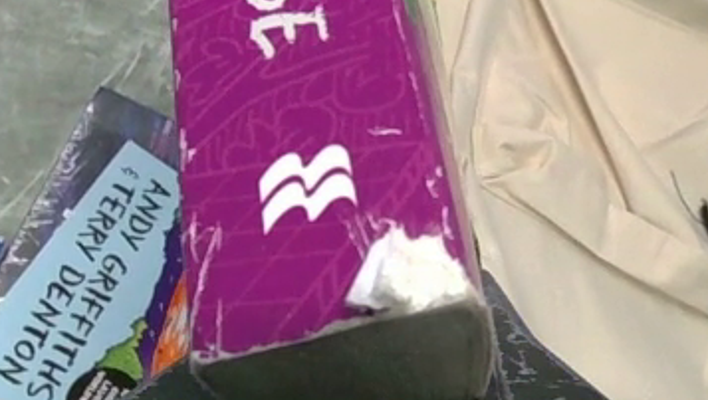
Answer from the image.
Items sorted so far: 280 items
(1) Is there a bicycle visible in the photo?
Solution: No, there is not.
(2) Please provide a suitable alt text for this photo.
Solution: A worn purple book spine stands beside a light blue book and a piece of cream fabric.
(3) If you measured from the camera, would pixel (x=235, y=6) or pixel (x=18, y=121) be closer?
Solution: Pixel (x=235, y=6).
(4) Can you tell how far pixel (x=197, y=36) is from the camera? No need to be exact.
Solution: Roughly 3 in.
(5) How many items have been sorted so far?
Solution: A total of 280 items have been sorted so far.
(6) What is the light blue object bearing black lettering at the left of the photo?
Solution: It is a book bearing the names Andy Griffiths and Terry Denton.
